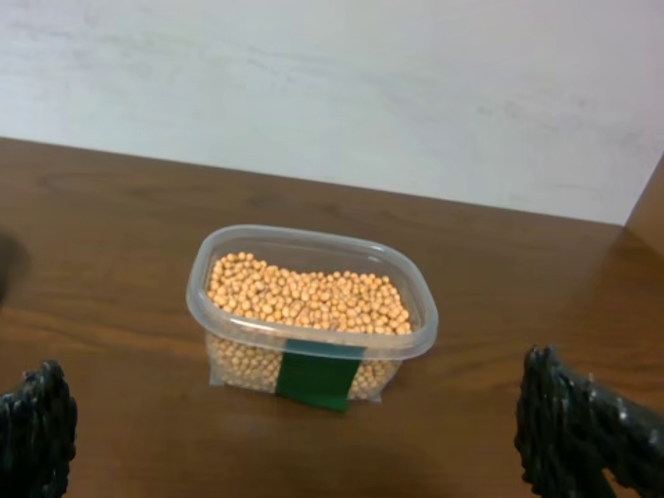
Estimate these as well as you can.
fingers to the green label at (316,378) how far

Roughly 193mm.

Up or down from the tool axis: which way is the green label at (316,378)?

Down.

